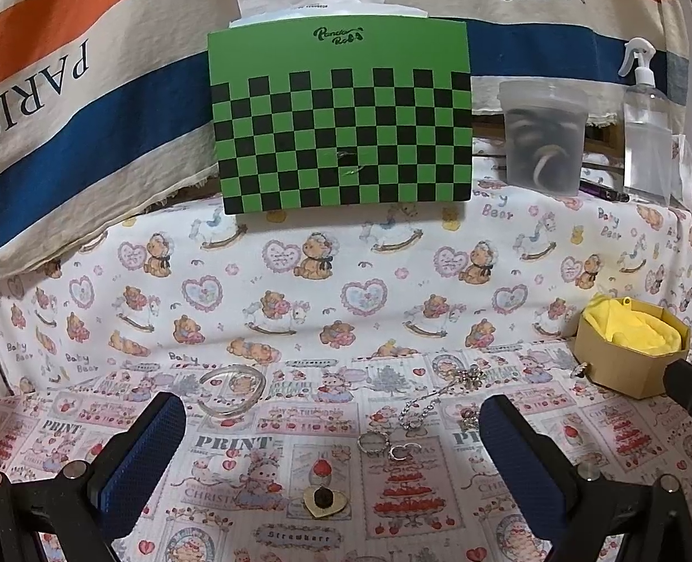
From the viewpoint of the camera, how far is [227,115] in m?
0.20

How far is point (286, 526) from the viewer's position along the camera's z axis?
149 mm

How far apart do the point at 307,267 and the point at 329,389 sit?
0.10m

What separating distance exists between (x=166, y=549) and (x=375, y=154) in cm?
27.1

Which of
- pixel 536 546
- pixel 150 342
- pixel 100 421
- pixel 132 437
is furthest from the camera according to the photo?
pixel 150 342

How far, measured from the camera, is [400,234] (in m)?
0.26

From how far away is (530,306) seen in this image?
11.52 inches

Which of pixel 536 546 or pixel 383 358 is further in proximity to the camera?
pixel 383 358

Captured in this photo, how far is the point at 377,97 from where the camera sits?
0.659 feet

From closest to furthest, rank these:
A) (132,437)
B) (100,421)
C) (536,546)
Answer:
(132,437) → (536,546) → (100,421)

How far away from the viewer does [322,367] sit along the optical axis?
0.29 meters

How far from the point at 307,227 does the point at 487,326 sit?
7.28 inches

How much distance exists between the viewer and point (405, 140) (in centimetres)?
21.4

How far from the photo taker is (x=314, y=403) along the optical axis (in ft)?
0.81

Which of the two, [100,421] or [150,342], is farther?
[150,342]

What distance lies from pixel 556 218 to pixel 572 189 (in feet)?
0.16

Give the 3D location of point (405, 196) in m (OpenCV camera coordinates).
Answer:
(0.041, -0.058, 0.231)

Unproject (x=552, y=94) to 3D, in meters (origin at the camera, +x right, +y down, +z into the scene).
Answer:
(0.182, -0.164, 0.231)

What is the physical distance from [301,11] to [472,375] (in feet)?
1.05

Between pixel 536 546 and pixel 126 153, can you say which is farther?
pixel 126 153

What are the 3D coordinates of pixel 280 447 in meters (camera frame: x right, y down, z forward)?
(-0.042, 0.108, 0.203)

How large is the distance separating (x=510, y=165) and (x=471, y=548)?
1.041 feet

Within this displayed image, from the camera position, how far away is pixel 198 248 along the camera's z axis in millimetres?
256
